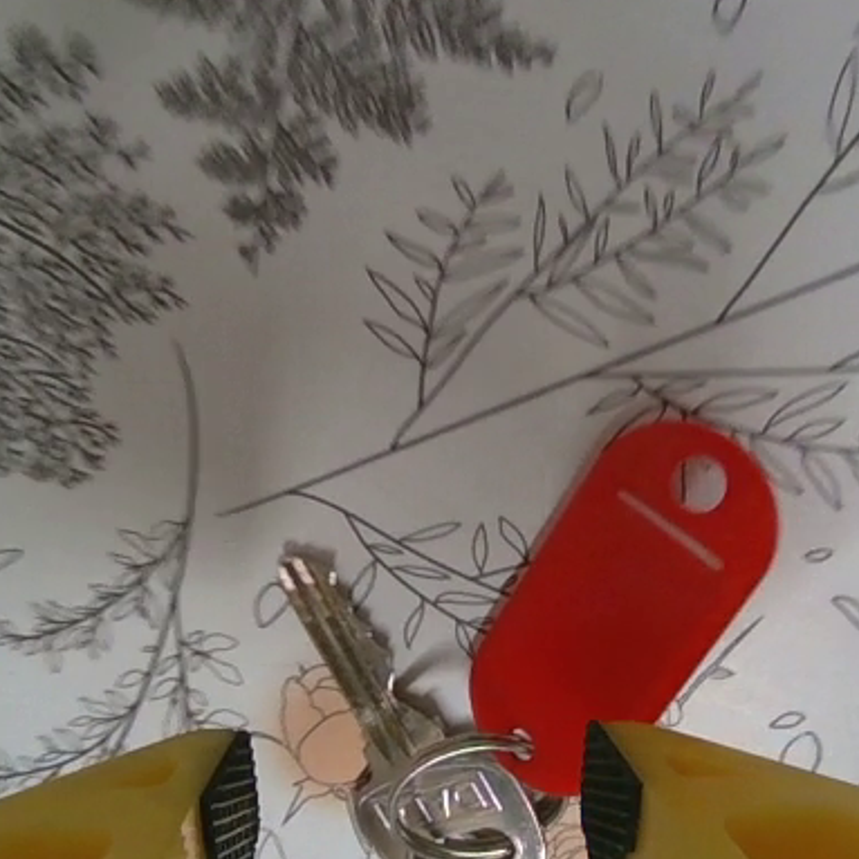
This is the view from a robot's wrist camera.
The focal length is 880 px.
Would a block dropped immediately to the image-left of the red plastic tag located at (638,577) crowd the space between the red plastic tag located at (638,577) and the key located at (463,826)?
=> Yes
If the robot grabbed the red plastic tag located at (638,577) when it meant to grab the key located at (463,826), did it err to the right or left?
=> Right
